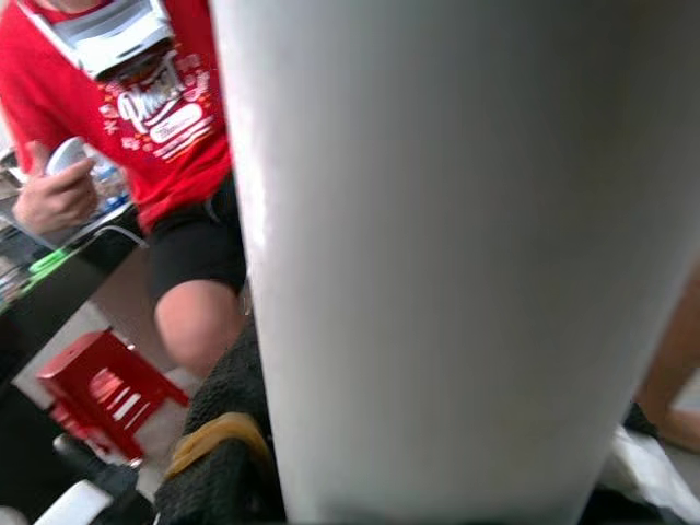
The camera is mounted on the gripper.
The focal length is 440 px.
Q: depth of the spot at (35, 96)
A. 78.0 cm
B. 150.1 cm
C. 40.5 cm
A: A. 78.0 cm
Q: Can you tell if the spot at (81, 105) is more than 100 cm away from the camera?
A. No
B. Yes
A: A. No
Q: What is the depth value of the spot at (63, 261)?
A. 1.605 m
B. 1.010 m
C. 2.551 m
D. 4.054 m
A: B. 1.010 m
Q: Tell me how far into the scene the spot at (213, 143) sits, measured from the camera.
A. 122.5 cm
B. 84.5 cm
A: B. 84.5 cm
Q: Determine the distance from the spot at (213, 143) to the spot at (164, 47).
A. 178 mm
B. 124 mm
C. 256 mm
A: A. 178 mm
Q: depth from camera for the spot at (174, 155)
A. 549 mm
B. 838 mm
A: B. 838 mm
